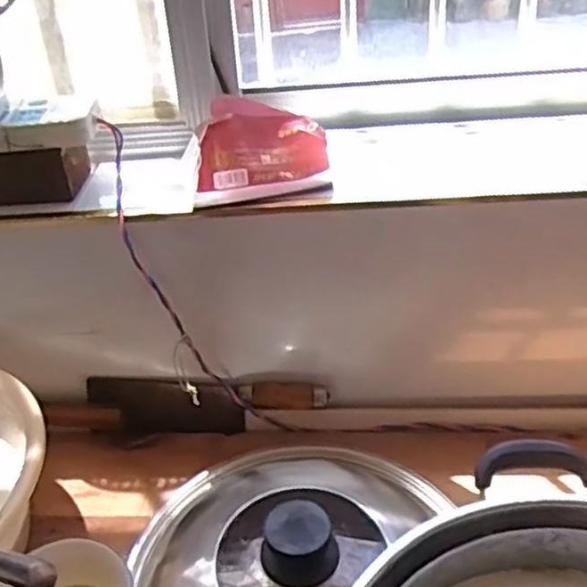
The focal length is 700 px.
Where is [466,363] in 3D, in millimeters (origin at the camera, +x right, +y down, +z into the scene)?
(230, 94, 954)

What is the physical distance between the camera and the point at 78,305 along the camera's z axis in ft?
2.748

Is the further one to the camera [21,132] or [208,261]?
[208,261]

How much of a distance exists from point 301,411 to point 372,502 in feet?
0.504

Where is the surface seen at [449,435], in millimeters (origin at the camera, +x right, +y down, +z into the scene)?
(184, 168, 849)

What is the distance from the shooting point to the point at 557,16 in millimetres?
932

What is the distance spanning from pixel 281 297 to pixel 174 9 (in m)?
0.352

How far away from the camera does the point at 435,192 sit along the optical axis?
770mm

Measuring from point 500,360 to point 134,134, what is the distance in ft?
1.816

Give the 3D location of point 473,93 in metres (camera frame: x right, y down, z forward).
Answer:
(0.228, -0.254, 0.908)

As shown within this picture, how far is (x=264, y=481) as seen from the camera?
29.61 inches

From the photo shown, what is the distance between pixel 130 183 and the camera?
81.2cm

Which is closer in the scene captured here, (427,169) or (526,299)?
(427,169)

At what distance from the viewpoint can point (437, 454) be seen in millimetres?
836

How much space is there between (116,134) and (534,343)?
606 millimetres

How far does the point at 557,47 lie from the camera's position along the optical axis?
0.947 metres

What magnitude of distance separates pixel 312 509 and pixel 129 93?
581 mm

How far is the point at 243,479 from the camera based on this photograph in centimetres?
76.2

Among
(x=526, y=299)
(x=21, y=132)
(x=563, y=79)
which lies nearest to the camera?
(x=21, y=132)

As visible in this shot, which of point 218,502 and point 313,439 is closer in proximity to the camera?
point 218,502

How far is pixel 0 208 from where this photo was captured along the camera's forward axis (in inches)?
30.83

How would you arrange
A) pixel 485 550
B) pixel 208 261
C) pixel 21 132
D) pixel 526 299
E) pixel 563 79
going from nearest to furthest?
1. pixel 485 550
2. pixel 21 132
3. pixel 208 261
4. pixel 563 79
5. pixel 526 299

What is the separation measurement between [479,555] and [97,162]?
0.607 meters
